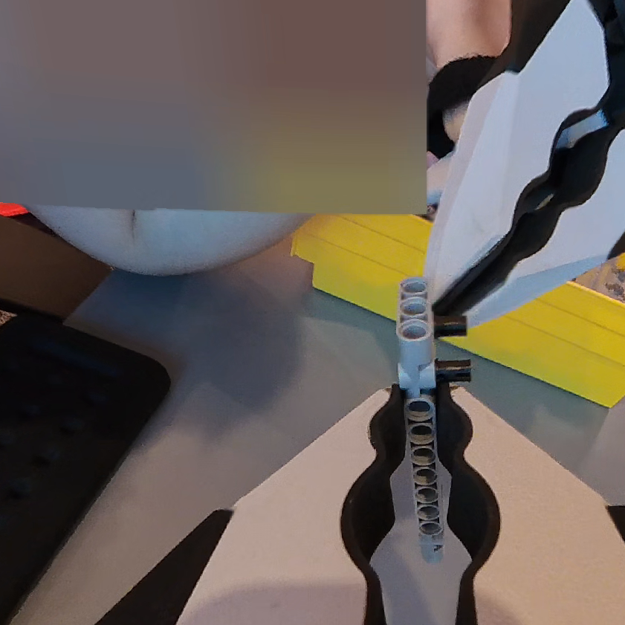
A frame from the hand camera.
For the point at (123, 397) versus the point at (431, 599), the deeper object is the point at (123, 397).
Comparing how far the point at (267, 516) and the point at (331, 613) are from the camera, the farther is the point at (267, 516).
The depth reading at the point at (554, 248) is 6 inches.
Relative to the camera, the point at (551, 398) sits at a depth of 18 inches.
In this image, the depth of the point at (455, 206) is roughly 6 inches.
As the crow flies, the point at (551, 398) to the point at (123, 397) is 12 inches.
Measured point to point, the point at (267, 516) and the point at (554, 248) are 5 inches apart.
